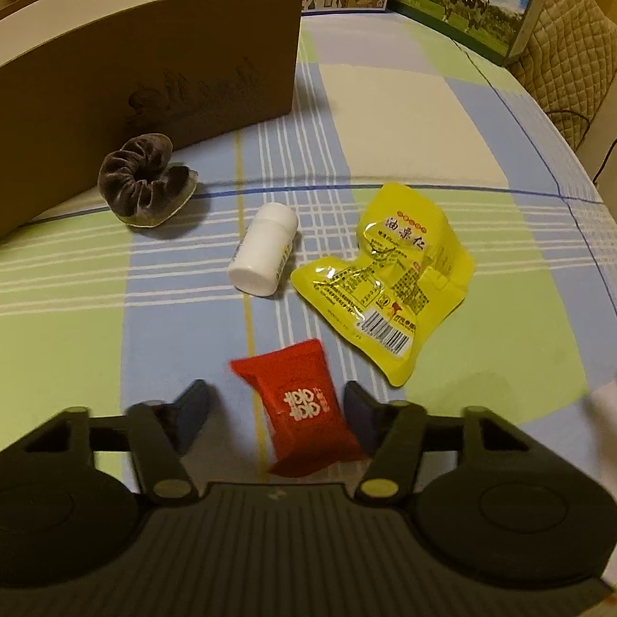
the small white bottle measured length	0.052 m.
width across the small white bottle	0.025 m.
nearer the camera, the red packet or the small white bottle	The red packet.
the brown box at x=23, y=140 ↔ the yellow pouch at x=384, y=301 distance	0.230 m.
